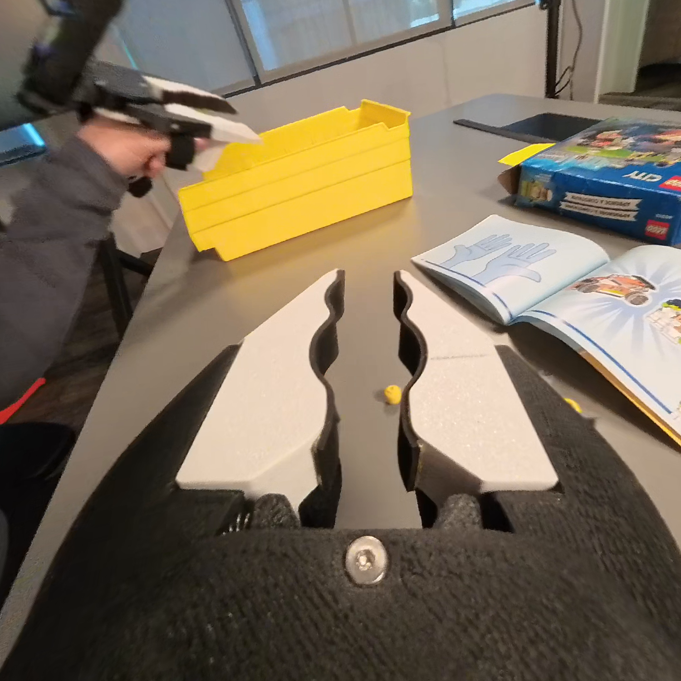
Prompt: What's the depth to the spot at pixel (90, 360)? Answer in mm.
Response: 1823

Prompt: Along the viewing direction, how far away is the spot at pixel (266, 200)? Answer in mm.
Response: 432

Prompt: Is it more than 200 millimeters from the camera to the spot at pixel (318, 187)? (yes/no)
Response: yes

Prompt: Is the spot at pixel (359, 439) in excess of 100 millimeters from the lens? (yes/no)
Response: yes

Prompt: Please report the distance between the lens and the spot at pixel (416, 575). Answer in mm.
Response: 51

